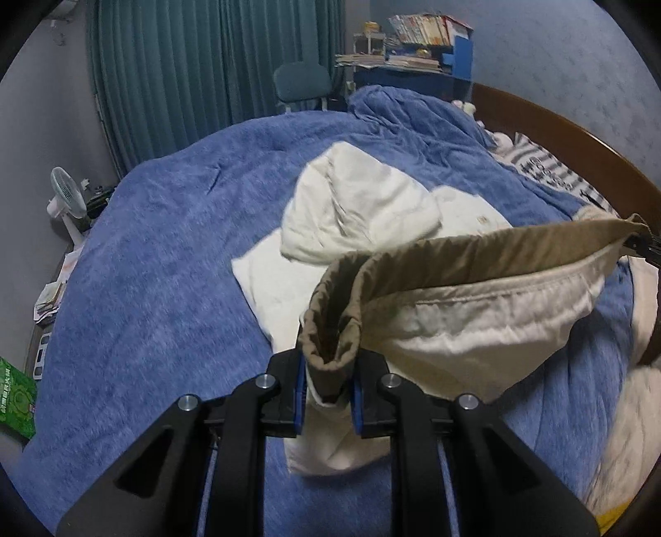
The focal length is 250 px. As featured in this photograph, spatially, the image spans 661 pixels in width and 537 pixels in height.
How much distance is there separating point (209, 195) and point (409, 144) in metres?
0.691

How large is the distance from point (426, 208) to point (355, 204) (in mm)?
132

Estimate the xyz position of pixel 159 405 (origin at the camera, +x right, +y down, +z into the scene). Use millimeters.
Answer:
(-219, 173, 242)

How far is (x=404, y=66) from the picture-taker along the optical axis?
0.982 meters

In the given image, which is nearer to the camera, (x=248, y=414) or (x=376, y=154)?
(x=248, y=414)

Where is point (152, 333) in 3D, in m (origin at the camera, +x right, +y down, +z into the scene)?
(-0.280, 0.098, 0.326)

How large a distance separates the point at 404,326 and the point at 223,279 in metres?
0.347

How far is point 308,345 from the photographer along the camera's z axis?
0.089 metres

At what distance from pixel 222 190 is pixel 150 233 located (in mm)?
218

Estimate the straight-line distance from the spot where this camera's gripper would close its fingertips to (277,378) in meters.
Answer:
0.055

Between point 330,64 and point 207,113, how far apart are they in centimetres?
118.7

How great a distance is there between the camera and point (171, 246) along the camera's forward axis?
44.5cm

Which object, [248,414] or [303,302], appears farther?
[303,302]

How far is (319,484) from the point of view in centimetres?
18.9

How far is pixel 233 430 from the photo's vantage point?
0.054 m

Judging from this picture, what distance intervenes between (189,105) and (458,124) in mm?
2067

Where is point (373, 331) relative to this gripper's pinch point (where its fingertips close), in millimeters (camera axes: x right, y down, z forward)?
(26, 0, 11)

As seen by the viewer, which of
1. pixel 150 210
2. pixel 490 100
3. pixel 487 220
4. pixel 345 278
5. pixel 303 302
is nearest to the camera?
pixel 345 278

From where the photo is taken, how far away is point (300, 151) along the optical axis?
2.426ft

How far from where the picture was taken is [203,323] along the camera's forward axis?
0.345 metres

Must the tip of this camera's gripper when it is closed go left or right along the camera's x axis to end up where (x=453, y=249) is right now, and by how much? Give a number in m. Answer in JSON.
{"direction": "right", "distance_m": 0.073}

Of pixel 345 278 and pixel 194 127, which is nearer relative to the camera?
pixel 345 278

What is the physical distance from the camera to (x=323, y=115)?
880 millimetres

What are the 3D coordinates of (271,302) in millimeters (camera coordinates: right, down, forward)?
(-77, 41, 332)

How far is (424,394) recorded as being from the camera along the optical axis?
0.069 m

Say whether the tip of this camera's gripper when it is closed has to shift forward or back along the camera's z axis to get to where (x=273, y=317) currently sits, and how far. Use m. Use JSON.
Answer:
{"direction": "forward", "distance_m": 0.186}

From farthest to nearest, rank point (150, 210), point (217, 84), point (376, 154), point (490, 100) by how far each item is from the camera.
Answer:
point (217, 84) > point (490, 100) > point (376, 154) > point (150, 210)
